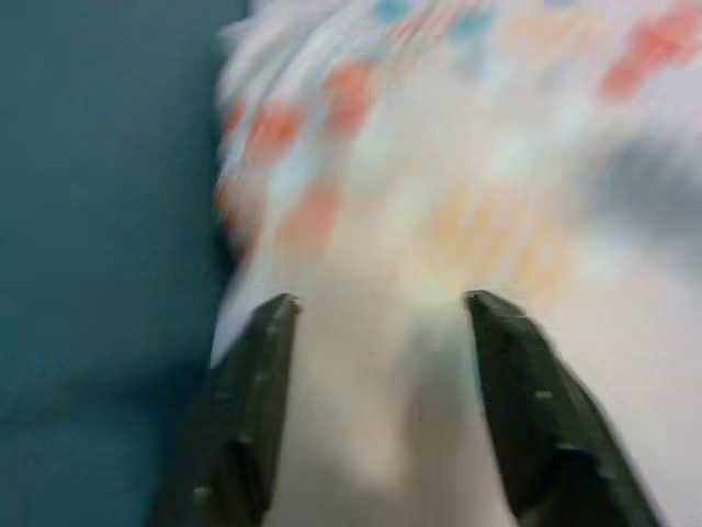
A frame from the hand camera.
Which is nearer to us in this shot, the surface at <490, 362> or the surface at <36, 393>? the surface at <490, 362>
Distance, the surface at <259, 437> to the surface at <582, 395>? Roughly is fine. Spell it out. five centimetres
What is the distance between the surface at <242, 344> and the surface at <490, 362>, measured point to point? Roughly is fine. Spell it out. five centimetres
